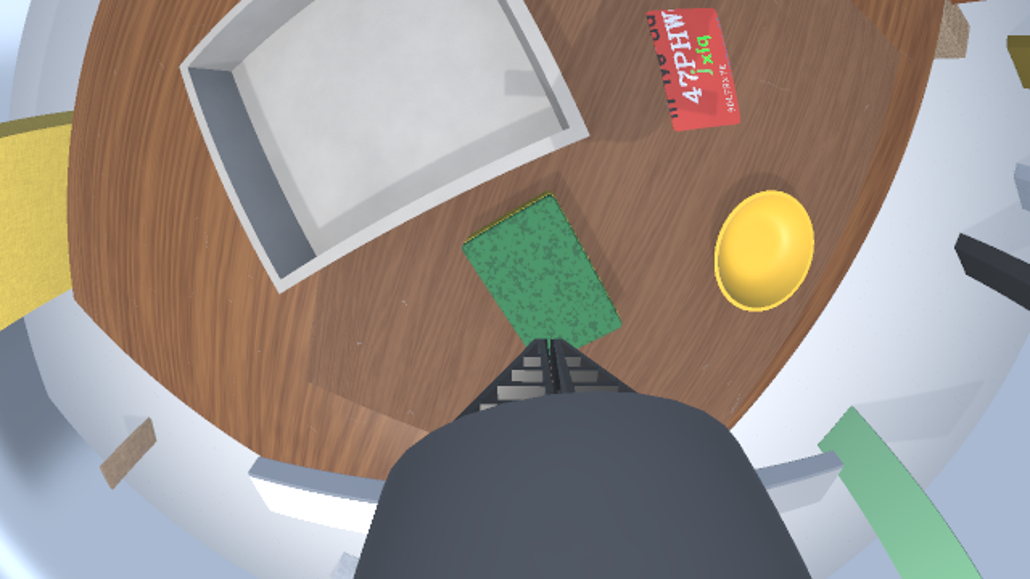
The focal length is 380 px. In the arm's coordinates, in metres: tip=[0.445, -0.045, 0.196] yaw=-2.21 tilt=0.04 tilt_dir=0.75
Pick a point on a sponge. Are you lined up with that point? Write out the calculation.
Sponge: pixel (543, 275)
Spot straight below the gripper: (542, 248)
Gap right in the picture ≈ 0.001 m
Gap up in the picture ≈ -0.018 m
Picture right, in the arm's axes = (cos(yaw), sin(yaw)) = (cos(-2.21), sin(-2.21)) = (-0.597, -0.803)
Picture up, in the arm's axes = (-sin(yaw), cos(yaw)) = (0.803, -0.597)
Move = gap right × picture right + gap up × picture up = 0.001 × (-0.597, -0.803) + (-0.018) × (0.803, -0.597) = (-0.015, 0.010) m
Target = tip + move = (0.445, -0.045) + (-0.015, 0.010) = (0.430, -0.035) m
Length of the move = √((-0.015)² + 0.010²) = 0.018 m
Lined up (within 0.02 m)? 0.018 < 0.02, so yes
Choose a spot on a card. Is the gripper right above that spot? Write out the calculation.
Card: pixel (694, 68)
Spot straight below the gripper: (542, 248)
Gap right in the picture ≈ 0.101 m
Gap up in the picture ≈ 0.125 m
Picture right, in the arm's axes = (cos(yaw), sin(yaw)) = (cos(-2.21), sin(-2.21)) = (-0.597, -0.803)
Picture up, in the arm's axes = (-sin(yaw), cos(yaw)) = (0.803, -0.597)
Move = gap right × picture right + gap up × picture up = 0.101 × (-0.597, -0.803) + 0.125 × (0.803, -0.597) = (0.040, -0.156) m
Target = tip + move = (0.445, -0.045) + (0.040, -0.156) = (0.485, -0.201) m
Length of the move = √(0.040² + (-0.156)²) = 0.161 m
Lined up (within 0.02 m)? 0.161 ≥ 0.02, so no
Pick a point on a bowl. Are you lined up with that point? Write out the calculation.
Bowl: pixel (763, 251)
Spot straight below the gripper: (542, 248)
Gap right in the picture ≈ 0.171 m
Gap up in the picture ≈ -0.002 m
Picture right, in the arm's axes = (cos(yaw), sin(yaw)) = (cos(-2.21), sin(-2.21)) = (-0.597, -0.803)
Picture up, in the arm's axes = (-sin(yaw), cos(yaw)) = (0.803, -0.597)
Move = gap right × picture right + gap up × picture up = 0.171 × (-0.597, -0.803) + (-0.002) × (0.803, -0.597) = (-0.104, -0.136) m
Target = tip + move = (0.445, -0.045) + (-0.104, -0.136) = (0.341, -0.181) m
Length of the move = √((-0.104)² + (-0.136)²) = 0.171 m
Lined up (within 0.02 m)? 0.171 ≥ 0.02, so no
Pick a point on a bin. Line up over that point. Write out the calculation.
Bin: pixel (367, 114)
Spot straight below the gripper: (542, 248)
Gap right in the picture ≈ -0.119 m
Gap up in the picture ≈ 0.087 m
Picture right, in the arm's axes = (cos(yaw), sin(yaw)) = (cos(-2.21), sin(-2.21)) = (-0.597, -0.803)
Picture up, in the arm's axes = (-sin(yaw), cos(yaw)) = (0.803, -0.597)
Move = gap right × picture right + gap up × picture up = -0.119 × (-0.597, -0.803) + 0.087 × (0.803, -0.597) = (0.141, 0.044) m
Target = tip + move = (0.445, -0.045) + (0.141, 0.044) = (0.586, -0.001) m
Length of the move = √(0.141² + 0.044²) = 0.148 m
Lined up before moving (within 0.02 m)? 0.148 ≥ 0.02, so no
